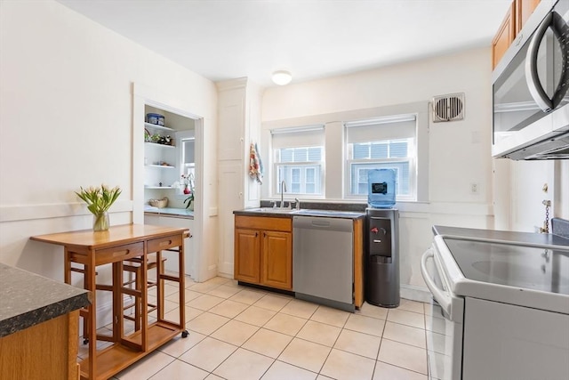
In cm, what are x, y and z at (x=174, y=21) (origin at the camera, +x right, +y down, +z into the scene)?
(-92, -142, 218)

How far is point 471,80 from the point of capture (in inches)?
102

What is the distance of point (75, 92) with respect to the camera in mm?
2053

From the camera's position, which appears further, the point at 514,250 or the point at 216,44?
the point at 216,44

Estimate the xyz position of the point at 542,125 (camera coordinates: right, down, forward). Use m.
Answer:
(0.87, -0.22, 0.88)

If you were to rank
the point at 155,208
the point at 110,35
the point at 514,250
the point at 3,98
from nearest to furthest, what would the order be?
the point at 514,250
the point at 3,98
the point at 110,35
the point at 155,208

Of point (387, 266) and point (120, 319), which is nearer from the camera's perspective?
point (120, 319)

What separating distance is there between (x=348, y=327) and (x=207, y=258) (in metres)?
1.91

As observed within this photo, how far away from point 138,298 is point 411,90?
3316mm

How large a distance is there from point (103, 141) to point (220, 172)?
1.43 metres

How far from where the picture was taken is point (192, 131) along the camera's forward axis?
4.16m

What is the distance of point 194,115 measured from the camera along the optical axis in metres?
3.15

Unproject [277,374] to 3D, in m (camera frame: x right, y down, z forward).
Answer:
(-0.04, 1.19, 1.67)

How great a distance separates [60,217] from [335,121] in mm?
2832

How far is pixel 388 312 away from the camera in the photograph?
8.21ft

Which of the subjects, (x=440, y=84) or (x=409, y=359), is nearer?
(x=409, y=359)

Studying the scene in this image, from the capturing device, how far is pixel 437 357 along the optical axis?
1178 mm

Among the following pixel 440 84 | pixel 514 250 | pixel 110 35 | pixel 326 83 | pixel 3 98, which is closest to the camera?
pixel 514 250

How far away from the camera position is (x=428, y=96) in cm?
276

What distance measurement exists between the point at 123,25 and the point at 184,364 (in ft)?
8.97

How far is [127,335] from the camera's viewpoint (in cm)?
203

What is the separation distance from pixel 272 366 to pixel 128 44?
299 centimetres

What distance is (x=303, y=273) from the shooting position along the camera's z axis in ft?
8.97
